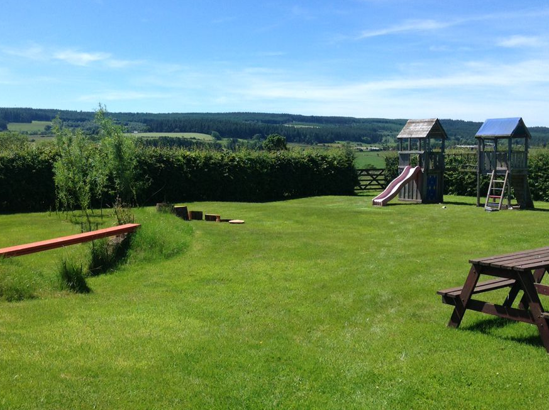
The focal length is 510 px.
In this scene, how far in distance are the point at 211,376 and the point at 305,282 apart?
4555mm

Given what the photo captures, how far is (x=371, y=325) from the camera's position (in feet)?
23.1

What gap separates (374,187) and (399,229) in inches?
870

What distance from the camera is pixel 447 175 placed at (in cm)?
3246

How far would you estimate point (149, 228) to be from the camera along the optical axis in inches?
512

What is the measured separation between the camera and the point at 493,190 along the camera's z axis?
29.9 m

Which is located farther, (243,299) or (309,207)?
(309,207)

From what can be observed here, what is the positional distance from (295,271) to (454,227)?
8141mm

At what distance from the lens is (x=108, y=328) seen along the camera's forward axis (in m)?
6.58

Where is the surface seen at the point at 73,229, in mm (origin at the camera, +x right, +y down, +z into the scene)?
(-6907, 855, 17609)

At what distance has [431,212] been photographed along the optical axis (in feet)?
71.0

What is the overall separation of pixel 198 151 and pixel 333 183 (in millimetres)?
9748

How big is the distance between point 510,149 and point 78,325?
2216 cm

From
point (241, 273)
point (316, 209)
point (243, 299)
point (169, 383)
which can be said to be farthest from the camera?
point (316, 209)

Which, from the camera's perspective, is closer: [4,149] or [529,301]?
[529,301]

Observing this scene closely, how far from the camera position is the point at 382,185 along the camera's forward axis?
36943mm

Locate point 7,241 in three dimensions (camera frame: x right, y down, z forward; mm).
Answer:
(-8063, 1112, 15456)

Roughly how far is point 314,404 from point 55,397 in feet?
7.52

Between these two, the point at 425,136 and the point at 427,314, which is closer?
the point at 427,314

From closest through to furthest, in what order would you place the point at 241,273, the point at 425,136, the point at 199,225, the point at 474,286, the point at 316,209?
the point at 474,286 < the point at 241,273 < the point at 199,225 < the point at 316,209 < the point at 425,136

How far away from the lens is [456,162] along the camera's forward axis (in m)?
33.6

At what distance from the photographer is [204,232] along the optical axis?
48.1 feet

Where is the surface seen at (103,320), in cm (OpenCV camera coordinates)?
(-232, 157, 697)
